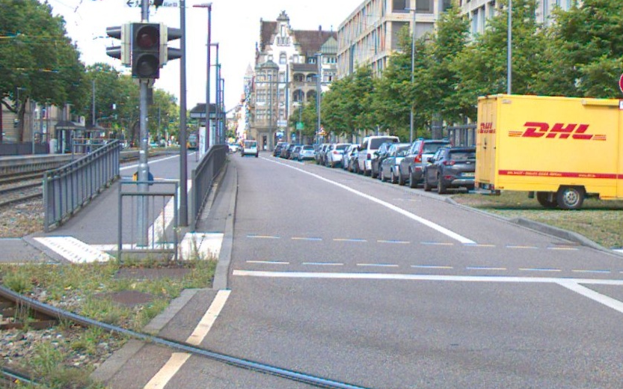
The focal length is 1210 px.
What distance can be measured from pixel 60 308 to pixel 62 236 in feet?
21.3

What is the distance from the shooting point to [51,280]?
12993mm

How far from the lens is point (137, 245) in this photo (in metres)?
15.2

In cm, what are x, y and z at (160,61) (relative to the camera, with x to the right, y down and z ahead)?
(-209, -176, 1690)

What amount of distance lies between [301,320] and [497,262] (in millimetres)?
5129

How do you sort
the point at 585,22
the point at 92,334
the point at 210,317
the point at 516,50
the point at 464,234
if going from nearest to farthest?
the point at 92,334 < the point at 210,317 < the point at 464,234 < the point at 585,22 < the point at 516,50

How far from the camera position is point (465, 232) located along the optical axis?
1915 cm

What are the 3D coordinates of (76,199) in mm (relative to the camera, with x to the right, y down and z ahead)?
(-4567, 87, 23831)

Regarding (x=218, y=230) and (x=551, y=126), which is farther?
(x=551, y=126)

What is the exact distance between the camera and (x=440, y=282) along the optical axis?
1203cm

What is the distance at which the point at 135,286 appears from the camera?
11.4 m

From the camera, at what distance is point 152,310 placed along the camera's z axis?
1014 centimetres

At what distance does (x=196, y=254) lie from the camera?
14.3m

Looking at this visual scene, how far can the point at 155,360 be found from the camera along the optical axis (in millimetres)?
7716

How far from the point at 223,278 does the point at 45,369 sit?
506 centimetres

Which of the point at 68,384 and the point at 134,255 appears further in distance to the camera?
the point at 134,255

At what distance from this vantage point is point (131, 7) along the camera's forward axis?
17033 mm

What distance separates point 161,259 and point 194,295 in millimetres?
3294

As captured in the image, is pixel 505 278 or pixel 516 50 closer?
pixel 505 278

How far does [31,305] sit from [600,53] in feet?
85.7

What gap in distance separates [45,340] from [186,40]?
1240 centimetres

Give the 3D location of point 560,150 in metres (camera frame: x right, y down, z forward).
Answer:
(6.39, -1.06, 30.65)

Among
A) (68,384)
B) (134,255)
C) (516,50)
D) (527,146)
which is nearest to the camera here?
(68,384)
